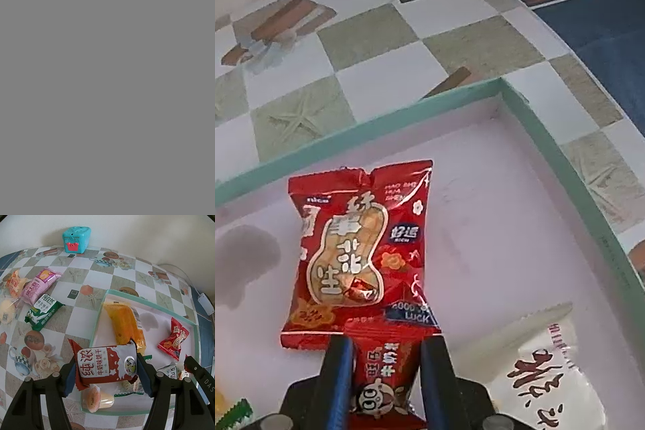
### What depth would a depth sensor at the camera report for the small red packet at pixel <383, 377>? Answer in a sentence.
The depth is 4.1in.

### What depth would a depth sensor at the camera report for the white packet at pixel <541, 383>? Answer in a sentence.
The depth is 5.9in.

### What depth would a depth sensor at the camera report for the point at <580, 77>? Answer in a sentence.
The depth is 9.8in.

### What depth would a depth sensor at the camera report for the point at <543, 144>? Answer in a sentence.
The depth is 8.0in.

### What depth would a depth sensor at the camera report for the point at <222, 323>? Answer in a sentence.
The depth is 7.6in.

